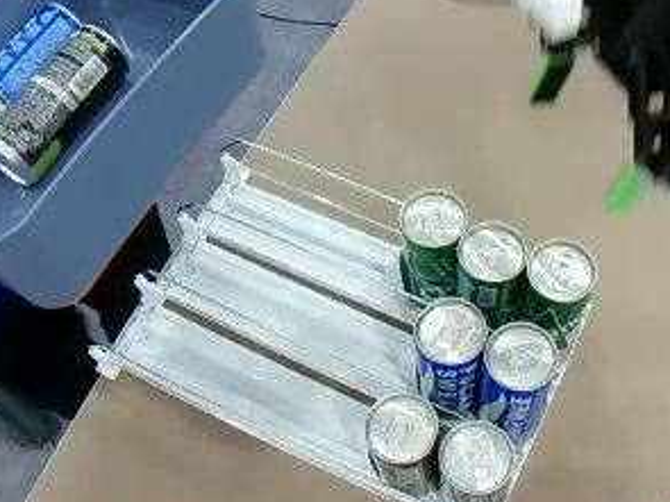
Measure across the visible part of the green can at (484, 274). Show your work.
True span ≈ 4.6 cm
Endpoints: (460, 273), (523, 277)
Apparent span = √((523 - 460)² + (277 - 273)²) = 63 px
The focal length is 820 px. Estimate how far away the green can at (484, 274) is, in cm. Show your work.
Distance = focal length · true span / apparent span = 820 · 4.6 / 63 = 59.9 cm
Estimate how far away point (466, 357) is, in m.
0.560
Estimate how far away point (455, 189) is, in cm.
79.4
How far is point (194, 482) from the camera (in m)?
0.666
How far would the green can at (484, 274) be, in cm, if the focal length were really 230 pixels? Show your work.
Distance = focal length · true span / apparent span = 230 · 4.6 / 63 = 16.8 cm
